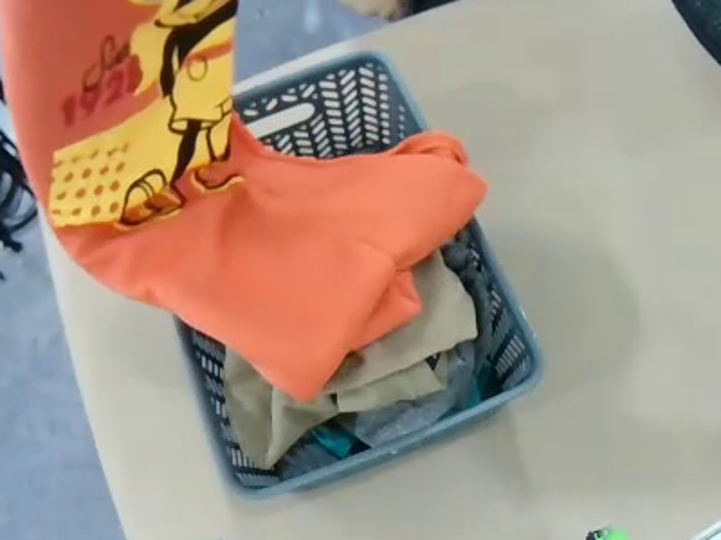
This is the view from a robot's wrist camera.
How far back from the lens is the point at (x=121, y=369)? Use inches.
Around 22.4 in
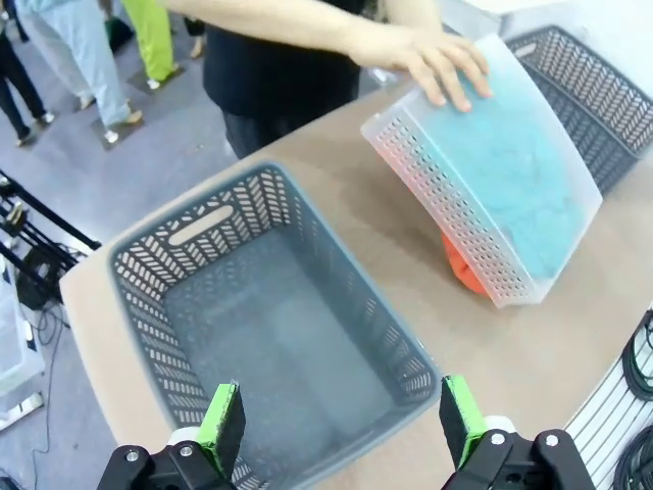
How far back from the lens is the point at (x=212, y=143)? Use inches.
Around 67.1 in
